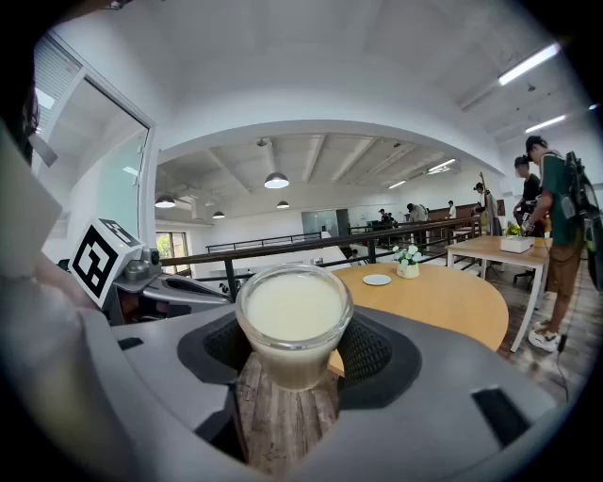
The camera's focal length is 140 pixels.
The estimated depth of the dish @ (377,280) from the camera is 73 centimetres.
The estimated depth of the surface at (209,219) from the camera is 617 centimetres.
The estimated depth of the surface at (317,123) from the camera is 123 centimetres.
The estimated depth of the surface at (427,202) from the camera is 466 centimetres.
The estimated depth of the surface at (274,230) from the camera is 650 centimetres.
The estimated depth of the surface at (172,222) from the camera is 408 centimetres.
